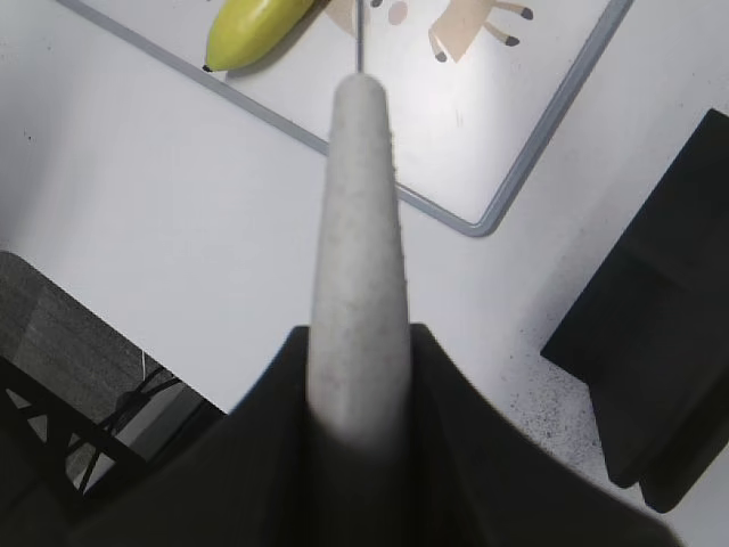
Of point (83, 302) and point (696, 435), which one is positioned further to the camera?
point (83, 302)

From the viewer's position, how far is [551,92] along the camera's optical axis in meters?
0.304

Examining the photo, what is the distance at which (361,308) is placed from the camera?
9.7cm

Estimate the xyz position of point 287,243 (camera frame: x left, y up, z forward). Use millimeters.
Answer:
(53, 6, 371)

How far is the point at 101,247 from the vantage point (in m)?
0.420

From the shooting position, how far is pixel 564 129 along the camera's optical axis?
312 mm

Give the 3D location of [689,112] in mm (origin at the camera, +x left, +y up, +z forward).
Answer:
(-167, 72, 291)

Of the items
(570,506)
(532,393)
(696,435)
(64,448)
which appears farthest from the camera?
(64,448)

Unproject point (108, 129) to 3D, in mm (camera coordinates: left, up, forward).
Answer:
(185, 88, 404)

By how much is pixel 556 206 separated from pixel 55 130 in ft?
1.181

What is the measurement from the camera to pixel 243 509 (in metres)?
0.062

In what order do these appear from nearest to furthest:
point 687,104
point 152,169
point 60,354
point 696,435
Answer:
1. point 696,435
2. point 687,104
3. point 152,169
4. point 60,354

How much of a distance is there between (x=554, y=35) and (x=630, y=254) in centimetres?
12.3

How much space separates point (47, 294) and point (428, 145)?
53.07 inches

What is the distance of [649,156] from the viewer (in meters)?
0.299

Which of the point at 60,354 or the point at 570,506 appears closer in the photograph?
the point at 570,506

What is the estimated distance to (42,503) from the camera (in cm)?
48.1

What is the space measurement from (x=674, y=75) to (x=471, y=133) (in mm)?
106

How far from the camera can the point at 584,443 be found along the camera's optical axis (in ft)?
1.074

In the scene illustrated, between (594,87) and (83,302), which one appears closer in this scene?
(594,87)

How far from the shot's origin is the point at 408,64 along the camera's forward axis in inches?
12.89

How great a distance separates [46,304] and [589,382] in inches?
55.80

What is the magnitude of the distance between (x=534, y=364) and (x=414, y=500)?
25.4 centimetres
